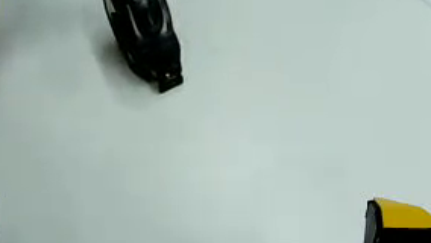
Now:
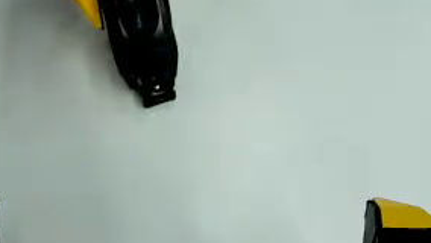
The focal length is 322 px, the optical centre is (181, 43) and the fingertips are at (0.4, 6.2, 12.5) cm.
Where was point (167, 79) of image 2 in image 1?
[176, 67]
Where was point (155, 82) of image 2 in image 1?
[166, 71]
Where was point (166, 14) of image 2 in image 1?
[167, 16]
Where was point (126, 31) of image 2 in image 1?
[140, 31]
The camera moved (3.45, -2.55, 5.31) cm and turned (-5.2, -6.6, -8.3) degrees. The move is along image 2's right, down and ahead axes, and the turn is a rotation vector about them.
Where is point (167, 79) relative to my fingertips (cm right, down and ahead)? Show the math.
Same point in image 1: (176, 67)
Lens distortion: small
With the camera's turn undone = (176, 67) rotated by (5.2, 6.6, 8.3) degrees = (212, 40)
Disparity in x = 212 - 167 = 45 px
Pixels from centre = 212 - 181 = 31 px
Depth = (focal length * move right - pixels from centre * move ahead) / disparity = (322 * 3.45 - 31 * 5.31) / 45 = (1110.9 - 164.61) / 45 = 946.29 / 45 = 21.0 cm
Right of the camera = (x - centre x) * depth / focal length = (167 - 181) * 21.0 / 322 = -0.9 cm
Down from the camera = (y - centre y) * depth / focal length = (79 - 43) * 21.0 / 322 = 2.3 cm
Offset = (right, down, depth) - fingertips = (-0.9, 2.3, 21.0) - (0.4, 6.2, 12.5) = (-1.3, -3.9, 8.5) cm
Is that point where the fingertips would close? no
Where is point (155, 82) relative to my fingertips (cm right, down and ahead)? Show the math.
Same point in image 1: (166, 71)
Lens distortion: small
With the camera's turn undone = (166, 71) rotated by (5.2, 6.6, 8.3) degrees = (201, 42)
Disparity in x = 201 - 155 = 46 px
Pixels from centre = 201 - 181 = 20 px
Depth = (focal length * move right - pixels from centre * move ahead) / disparity = (322 * 3.45 - 20 * 5.31) / 46 = (1110.9 - 106.2) / 46 = 1004.7 / 46 = 21.8 cm
Right of the camera = (x - centre x) * depth / focal length = (155 - 181) * 21.8 / 322 = -1.8 cm
Down from the camera = (y - centre y) * depth / focal length = (82 - 43) * 21.8 / 322 = 2.6 cm
Offset = (right, down, depth) - fingertips = (-1.8, 2.6, 21.8) - (0.4, 6.2, 12.5) = (-2.2, -3.6, 9.3) cm
Is that point where the fingertips would close? no
